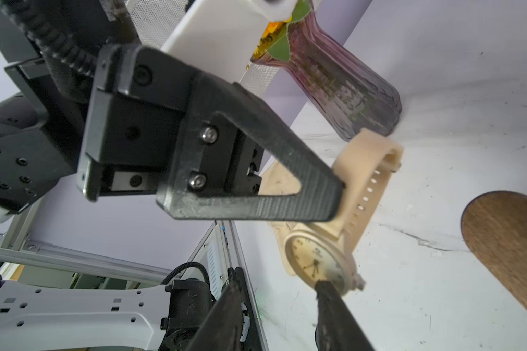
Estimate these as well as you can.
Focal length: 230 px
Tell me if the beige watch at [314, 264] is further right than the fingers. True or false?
True
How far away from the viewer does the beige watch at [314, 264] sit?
The distance from the camera to the beige watch at [314, 264] is 9.4 cm.
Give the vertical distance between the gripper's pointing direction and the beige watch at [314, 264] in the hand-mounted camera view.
The vertical component of the beige watch at [314, 264]'s offset from the gripper axis, in the wrist image, is 1.1 cm up.
